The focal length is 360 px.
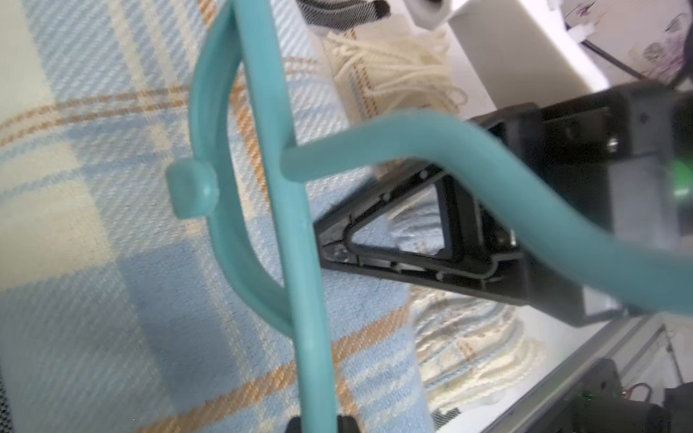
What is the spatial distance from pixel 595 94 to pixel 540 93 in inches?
1.30

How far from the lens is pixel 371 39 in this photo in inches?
10.32

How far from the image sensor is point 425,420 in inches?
6.25

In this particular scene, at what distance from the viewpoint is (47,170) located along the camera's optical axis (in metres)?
0.12

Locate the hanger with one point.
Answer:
[256, 20]

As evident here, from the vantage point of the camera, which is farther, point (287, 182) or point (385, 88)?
point (385, 88)

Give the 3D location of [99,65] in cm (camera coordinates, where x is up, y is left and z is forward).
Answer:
(4.8, 8.5, 12.0)

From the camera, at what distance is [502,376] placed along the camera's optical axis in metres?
0.25

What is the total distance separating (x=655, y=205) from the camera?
107 mm

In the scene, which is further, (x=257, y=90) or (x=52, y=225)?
(x=52, y=225)

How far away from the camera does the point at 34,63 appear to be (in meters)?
0.12

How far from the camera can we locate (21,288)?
0.12 metres

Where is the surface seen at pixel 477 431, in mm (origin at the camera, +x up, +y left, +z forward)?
(-167, -108, 303)

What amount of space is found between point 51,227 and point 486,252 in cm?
15.2

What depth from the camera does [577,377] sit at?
1.335 feet

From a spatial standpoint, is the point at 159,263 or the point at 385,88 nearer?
the point at 159,263

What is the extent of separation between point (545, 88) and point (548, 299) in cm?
7.5

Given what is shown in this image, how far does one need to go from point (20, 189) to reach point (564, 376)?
1.539ft
